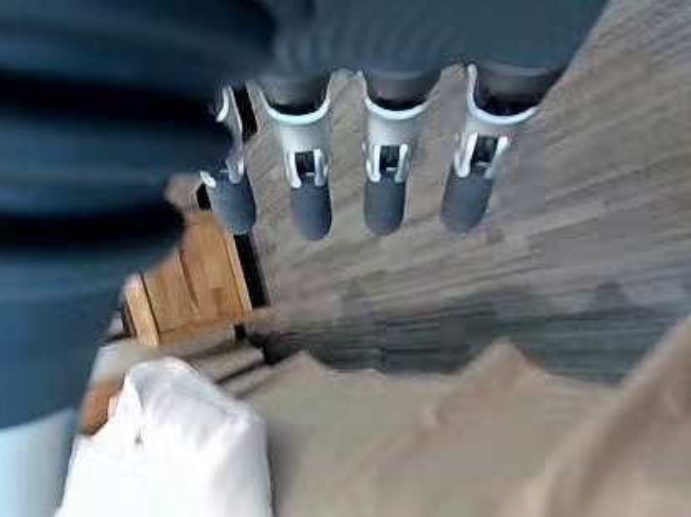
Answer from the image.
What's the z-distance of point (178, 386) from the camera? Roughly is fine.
The camera is 86 cm from point (178, 386).
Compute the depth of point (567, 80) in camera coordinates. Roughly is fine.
Roughly 75 cm.
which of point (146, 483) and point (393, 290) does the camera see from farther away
Point (393, 290) is farther.
